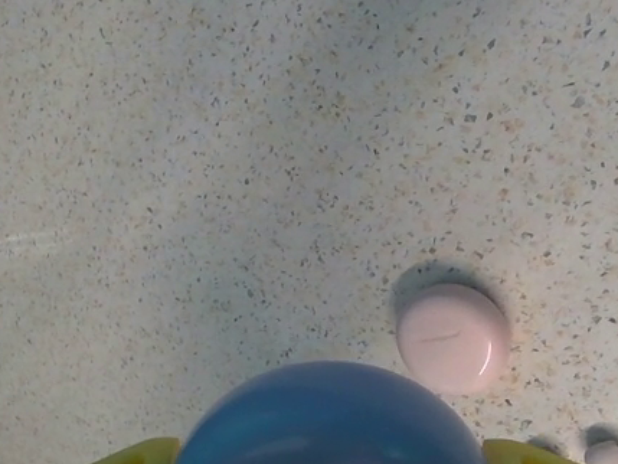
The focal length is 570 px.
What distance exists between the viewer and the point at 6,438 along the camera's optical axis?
1.789 ft

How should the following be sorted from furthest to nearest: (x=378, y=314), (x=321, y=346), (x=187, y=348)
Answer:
(x=187, y=348) → (x=321, y=346) → (x=378, y=314)

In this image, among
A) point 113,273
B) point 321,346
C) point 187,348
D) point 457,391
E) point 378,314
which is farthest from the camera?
point 113,273

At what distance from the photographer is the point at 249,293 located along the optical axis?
1.036 ft

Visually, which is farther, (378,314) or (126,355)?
(126,355)

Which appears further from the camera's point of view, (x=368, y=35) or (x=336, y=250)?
(x=336, y=250)

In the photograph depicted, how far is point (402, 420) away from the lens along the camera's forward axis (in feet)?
0.24

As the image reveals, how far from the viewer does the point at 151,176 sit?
0.34m

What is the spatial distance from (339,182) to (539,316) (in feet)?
0.35

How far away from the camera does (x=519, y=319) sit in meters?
0.23

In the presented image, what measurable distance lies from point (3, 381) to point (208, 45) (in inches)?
15.57

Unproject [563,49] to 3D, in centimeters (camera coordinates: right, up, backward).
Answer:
(9.1, 6.5, -20.2)

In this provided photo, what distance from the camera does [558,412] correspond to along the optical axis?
23.2cm

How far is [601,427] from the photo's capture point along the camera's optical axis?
0.732 feet

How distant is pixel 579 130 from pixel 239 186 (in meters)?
0.17

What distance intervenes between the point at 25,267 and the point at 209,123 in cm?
23.6

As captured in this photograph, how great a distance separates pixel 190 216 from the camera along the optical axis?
327 millimetres

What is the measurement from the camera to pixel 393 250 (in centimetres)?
25.9

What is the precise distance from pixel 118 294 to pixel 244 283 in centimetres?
11.6

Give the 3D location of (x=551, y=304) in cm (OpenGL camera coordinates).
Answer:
(9.8, -3.0, -22.4)

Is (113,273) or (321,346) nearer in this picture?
(321,346)

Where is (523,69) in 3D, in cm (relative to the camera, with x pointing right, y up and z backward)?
(8.0, 6.0, -21.1)

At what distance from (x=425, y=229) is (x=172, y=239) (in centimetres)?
16.3
